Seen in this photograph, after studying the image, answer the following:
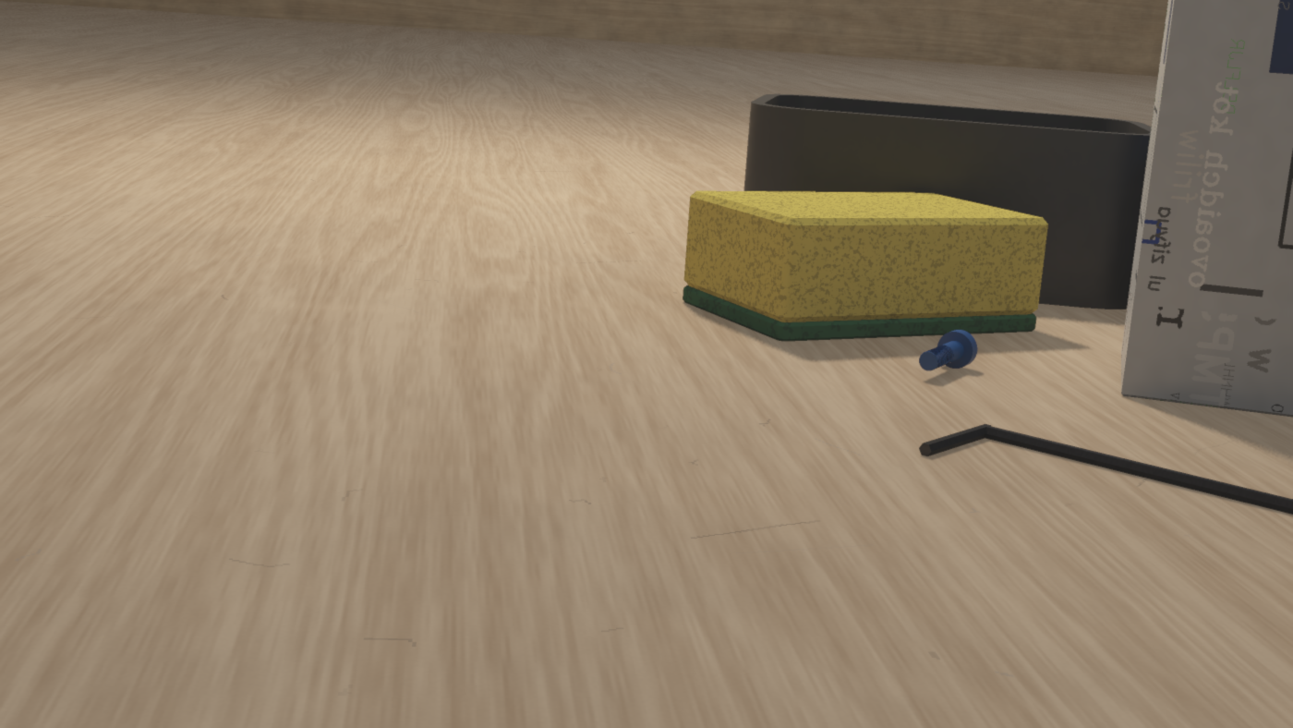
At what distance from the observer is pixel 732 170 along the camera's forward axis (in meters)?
1.04

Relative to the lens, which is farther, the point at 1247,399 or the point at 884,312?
the point at 884,312

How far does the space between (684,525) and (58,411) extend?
15.5cm

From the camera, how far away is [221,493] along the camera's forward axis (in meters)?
0.33

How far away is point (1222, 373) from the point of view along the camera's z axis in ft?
1.52

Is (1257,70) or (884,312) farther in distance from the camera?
(884,312)

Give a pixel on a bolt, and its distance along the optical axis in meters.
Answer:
[950, 351], 0.482 meters

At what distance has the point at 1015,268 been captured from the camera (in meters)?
0.55

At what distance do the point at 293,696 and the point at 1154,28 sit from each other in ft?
13.95

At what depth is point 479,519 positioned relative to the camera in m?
0.32

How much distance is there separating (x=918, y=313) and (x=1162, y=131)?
0.11 m

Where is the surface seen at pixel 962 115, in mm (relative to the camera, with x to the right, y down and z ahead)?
(139, -109, 714)

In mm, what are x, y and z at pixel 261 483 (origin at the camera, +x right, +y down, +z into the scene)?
(-80, 25, 336)

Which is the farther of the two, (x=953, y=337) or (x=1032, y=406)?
(x=953, y=337)

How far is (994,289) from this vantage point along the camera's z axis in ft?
1.80

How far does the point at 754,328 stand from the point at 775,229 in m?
0.04

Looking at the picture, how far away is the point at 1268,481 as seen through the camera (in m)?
0.39

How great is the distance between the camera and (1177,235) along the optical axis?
1.503 ft
